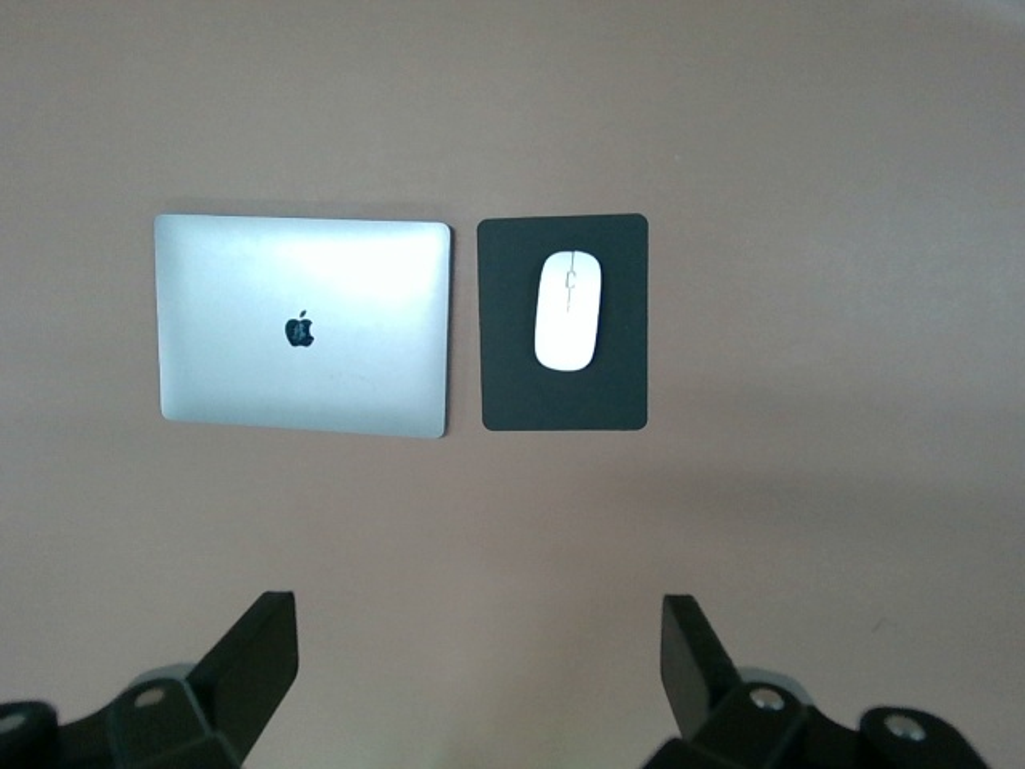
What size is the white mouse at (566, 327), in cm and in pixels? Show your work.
Real span ≈ 11.4 cm
Edge pixels: (562, 371), (573, 251)
Apparent span = √((573 - 562)² + (371 - 251)²) = 121 px
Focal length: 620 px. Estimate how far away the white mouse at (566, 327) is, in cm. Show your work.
Distance from the camera = focal length × real span / apparent span = 620 × 11.4 / 121 = 58.4 cm
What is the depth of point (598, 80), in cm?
57.6
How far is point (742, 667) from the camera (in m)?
0.642
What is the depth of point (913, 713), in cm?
10.0
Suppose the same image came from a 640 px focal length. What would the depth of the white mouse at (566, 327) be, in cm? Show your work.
Distance from the camera = focal length × real span / apparent span = 640 × 11.4 / 121 = 60.3 cm
